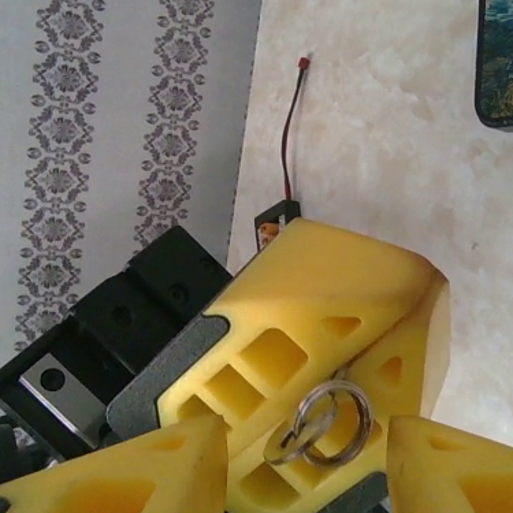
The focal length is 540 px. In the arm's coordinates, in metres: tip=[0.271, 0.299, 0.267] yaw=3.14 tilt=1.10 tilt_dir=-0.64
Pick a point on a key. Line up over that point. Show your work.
Key: pixel (279, 452)
Where the gripper would land: (357, 432)
Error right in the image ≈ -0.013 m
Error up in the image ≈ -0.005 m
Image right, in the arm's axes = (cos(yaw), sin(yaw)) = (cos(3.14), sin(3.14)) = (-1.000, 0.002)
Image up, in the arm's axes = (-sin(yaw), cos(yaw)) = (-0.002, -1.000)
Move = error right * image right + error up * image up = -0.013 * (-1.000, 0.002) + (-0.005) * (-0.002, -1.000) = (0.013, 0.005) m
New position = tip + move = (0.271, 0.299) + (0.013, 0.005) = (0.284, 0.304) m
Length of the move = sqrt(0.013^2 + 0.005^2) = 0.014 m
Lined up already (within 0.02 m)? 0.014 < 0.02, so yes
